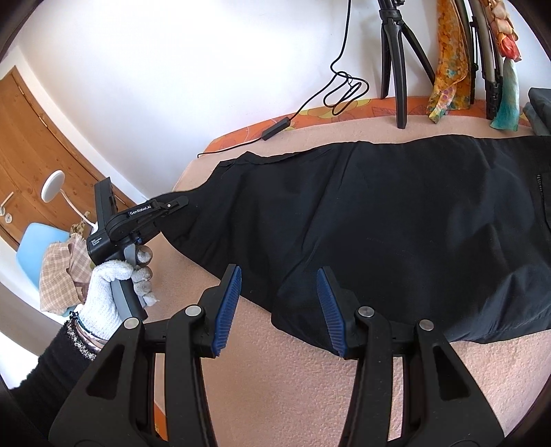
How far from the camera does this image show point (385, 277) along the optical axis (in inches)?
5.82

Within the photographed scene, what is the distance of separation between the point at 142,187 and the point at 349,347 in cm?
166.4

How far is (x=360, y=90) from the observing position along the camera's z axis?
325mm

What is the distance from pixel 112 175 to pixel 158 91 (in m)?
1.180

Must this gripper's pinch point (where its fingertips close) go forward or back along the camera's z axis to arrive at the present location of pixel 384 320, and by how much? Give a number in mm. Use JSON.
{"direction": "back", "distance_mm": 60}

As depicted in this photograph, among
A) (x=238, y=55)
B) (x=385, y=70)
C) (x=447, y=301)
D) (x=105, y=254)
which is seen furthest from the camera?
(x=238, y=55)

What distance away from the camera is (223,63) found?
368mm

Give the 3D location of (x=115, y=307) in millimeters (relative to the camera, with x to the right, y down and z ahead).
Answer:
(-197, 110, 190)

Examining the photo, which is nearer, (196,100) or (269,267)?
(269,267)

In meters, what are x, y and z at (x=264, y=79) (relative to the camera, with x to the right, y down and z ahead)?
(-0.024, -0.294, 0.382)

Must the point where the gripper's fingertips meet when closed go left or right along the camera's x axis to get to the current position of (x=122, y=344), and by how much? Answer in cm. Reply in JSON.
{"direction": "left", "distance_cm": 5.6}

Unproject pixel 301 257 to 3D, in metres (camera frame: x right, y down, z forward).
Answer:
(0.024, 0.037, 0.199)

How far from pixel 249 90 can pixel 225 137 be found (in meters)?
0.177

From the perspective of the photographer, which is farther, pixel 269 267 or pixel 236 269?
pixel 269 267

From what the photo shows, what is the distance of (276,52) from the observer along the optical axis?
31.7 cm

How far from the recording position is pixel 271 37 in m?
0.289

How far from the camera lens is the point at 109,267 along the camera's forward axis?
0.195 metres

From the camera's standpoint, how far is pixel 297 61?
323 mm

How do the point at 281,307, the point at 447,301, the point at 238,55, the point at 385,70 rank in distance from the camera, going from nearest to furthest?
the point at 447,301
the point at 281,307
the point at 385,70
the point at 238,55

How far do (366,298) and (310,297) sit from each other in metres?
0.048

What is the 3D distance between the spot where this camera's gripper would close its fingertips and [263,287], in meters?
0.078

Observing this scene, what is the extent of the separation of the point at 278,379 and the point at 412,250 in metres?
0.160

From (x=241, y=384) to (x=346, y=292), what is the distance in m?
0.158

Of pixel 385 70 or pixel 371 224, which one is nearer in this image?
pixel 371 224

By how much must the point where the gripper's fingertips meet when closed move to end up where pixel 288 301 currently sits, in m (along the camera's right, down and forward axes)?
(0.010, 0.037, 0.049)

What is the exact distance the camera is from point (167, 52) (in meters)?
0.357

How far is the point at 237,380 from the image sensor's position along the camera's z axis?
163mm
